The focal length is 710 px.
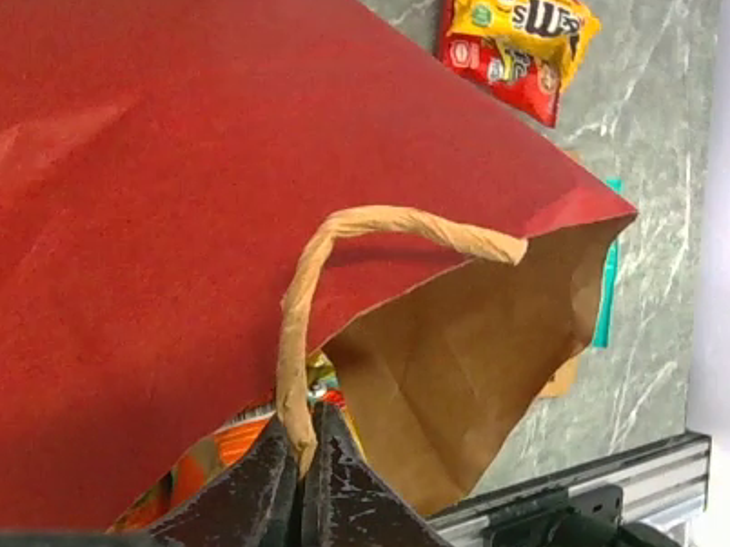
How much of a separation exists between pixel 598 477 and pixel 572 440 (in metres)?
0.06

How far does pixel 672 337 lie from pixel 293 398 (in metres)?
0.74

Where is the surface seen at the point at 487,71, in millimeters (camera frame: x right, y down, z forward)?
(88, -144, 527)

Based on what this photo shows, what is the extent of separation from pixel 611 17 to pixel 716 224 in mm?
304

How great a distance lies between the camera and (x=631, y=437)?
743 millimetres

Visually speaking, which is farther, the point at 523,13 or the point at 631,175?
the point at 631,175

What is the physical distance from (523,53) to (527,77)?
0.02 m

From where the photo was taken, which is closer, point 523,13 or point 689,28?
point 523,13

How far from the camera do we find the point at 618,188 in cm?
68.6

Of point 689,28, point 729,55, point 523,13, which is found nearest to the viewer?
point 523,13

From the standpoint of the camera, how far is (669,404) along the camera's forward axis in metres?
0.79

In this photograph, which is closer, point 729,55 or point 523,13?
point 523,13

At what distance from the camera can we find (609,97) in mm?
671

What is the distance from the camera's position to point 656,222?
739 mm

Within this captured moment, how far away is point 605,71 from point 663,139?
0.12 meters

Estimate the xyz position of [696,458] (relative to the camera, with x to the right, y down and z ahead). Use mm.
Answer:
(390, 218, 829)

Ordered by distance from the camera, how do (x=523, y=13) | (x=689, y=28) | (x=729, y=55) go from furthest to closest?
(x=729, y=55) > (x=689, y=28) > (x=523, y=13)

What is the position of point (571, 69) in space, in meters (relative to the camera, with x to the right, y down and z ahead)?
(0.151, -0.148, 0.537)

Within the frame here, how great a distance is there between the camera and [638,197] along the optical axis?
71.4 cm

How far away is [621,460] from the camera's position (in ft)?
2.40

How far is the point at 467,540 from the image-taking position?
0.59 m

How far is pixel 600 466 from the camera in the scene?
0.71 meters

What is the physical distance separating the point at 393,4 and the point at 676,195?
0.41 meters
